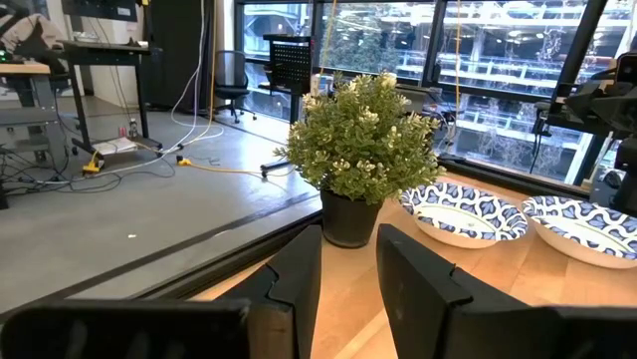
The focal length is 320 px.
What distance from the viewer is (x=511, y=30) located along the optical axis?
8.339 feet

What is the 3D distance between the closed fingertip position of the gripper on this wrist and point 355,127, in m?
0.226

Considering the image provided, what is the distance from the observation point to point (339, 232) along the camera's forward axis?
399 mm

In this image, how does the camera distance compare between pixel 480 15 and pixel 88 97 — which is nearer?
pixel 480 15

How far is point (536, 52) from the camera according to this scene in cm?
248.1

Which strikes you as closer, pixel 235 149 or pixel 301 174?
pixel 301 174

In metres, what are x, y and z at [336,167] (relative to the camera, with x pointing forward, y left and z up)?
(0.323, -0.015, 0.017)

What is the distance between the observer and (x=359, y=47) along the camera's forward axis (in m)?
3.294

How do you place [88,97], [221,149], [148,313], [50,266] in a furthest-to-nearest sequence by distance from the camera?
[88,97]
[221,149]
[50,266]
[148,313]

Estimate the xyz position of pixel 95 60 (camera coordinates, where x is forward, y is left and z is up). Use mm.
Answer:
(2375, 1687, 917)

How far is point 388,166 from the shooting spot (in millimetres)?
336

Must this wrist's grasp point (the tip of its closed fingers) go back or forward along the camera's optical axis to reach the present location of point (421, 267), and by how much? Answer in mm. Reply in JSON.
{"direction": "back", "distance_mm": 37}

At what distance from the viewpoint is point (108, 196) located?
7.274 feet

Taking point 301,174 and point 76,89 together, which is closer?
point 301,174

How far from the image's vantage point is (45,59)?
2229mm

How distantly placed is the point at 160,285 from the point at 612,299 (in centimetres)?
50.7

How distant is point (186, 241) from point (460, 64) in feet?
8.474

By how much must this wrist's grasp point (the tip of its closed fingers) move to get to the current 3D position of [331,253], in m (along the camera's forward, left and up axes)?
(0.304, -0.003, -0.071)

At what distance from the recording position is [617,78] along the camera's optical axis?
0.484 metres

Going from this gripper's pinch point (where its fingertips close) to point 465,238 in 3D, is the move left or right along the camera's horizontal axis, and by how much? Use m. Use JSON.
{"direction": "right", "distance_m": 0.181}

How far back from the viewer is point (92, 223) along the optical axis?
6.224ft

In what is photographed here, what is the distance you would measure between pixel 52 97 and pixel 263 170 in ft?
5.195

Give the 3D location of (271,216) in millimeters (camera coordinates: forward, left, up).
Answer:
(2165, 337, -223)

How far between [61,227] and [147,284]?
0.798 m

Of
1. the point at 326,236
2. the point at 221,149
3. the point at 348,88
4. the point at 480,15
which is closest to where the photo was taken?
the point at 348,88

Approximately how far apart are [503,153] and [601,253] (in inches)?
104.73

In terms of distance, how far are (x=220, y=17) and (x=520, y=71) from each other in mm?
3238
